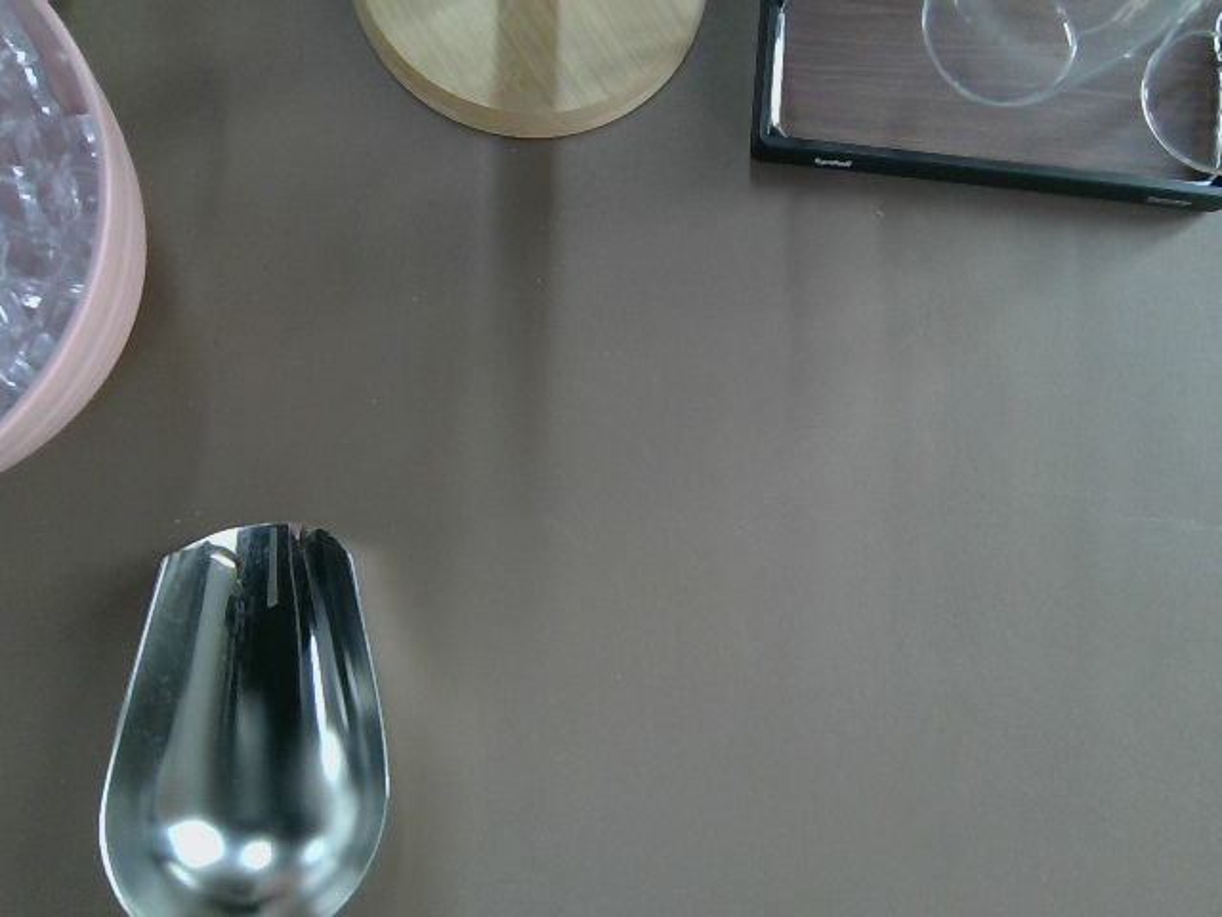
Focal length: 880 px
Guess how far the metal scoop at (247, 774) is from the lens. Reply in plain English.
It's roughly 31.0 cm from the lens.
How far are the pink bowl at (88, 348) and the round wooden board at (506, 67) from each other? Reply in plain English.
I'd say 19.1 cm.
